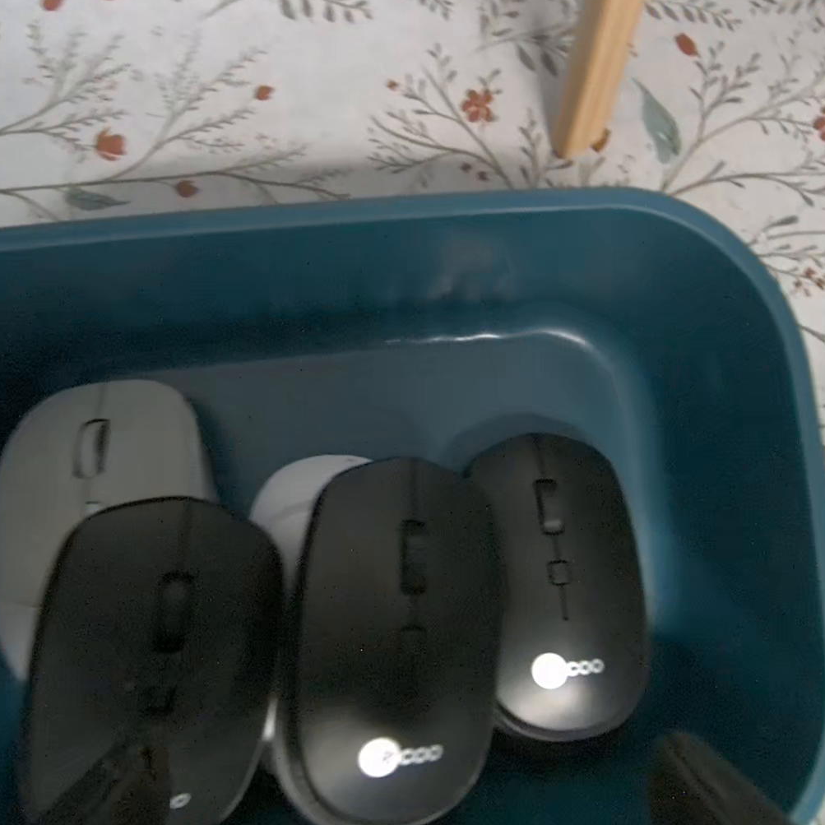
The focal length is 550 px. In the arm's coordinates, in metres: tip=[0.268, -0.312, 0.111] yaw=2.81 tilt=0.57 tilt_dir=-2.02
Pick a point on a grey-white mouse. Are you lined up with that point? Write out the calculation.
Grey-white mouse: pixel (107, 445)
Spot straight below the gripper: (389, 689)
Error right in the image ≈ -0.082 m
Error up in the image ≈ 0.058 m
Image right, in the arm's axes = (cos(yaw), sin(yaw)) = (cos(2.81), sin(2.81)) = (-0.946, 0.326)
Image up, in the arm's axes = (-sin(yaw), cos(yaw)) = (-0.326, -0.946)
Move = error right × image right + error up × image up = -0.082 × (-0.946, 0.326) + 0.058 × (-0.326, -0.946) = (0.059, -0.082) m
Target = tip + move = (0.268, -0.312) + (0.059, -0.082) = (0.327, -0.394) m
Distance to move = √(0.059² + (-0.082)²) = 0.101 m
Lined up (within 0.02 m)? 0.101 ≥ 0.02, so no
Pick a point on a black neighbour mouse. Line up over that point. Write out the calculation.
Black neighbour mouse: pixel (156, 637)
Spot straight below the gripper: (389, 689)
Error right in the image ≈ -0.054 m
Error up in the image ≈ 0.013 m
Image right, in the arm's axes = (cos(yaw), sin(yaw)) = (cos(2.81), sin(2.81)) = (-0.946, 0.326)
Image up, in the arm's axes = (-sin(yaw), cos(yaw)) = (-0.326, -0.946)
Move = error right × image right + error up × image up = -0.054 × (-0.946, 0.326) + 0.013 × (-0.326, -0.946) = (0.047, -0.030) m
Target = tip + move = (0.268, -0.312) + (0.047, -0.030) = (0.315, -0.342) m
Distance to move = √(0.047² + (-0.030)²) = 0.056 m
Already lined up (within 0.02 m)? 0.056 ≥ 0.02, so no
